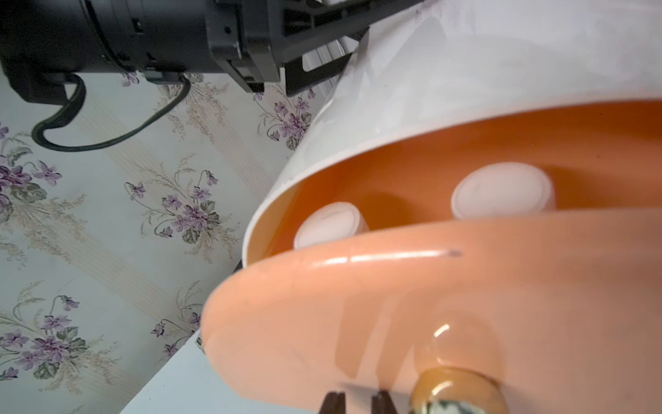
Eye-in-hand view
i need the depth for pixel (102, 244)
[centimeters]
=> 43.1 cm
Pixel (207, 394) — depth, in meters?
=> 0.380 m
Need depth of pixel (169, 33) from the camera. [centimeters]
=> 17.1 cm
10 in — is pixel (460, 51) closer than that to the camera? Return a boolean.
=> True
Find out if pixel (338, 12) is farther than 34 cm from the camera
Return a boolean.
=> False
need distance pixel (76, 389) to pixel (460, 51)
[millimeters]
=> 590 mm
